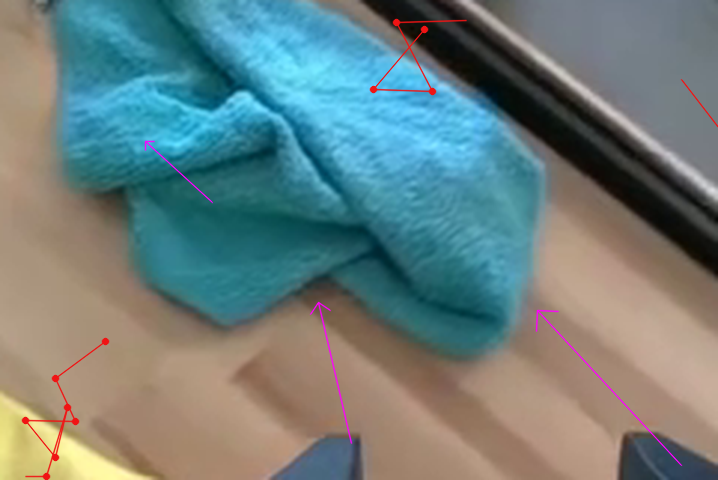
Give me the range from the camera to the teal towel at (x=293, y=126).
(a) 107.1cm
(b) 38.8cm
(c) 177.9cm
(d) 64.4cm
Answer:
b
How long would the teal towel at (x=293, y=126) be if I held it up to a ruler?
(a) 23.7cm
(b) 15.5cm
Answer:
a
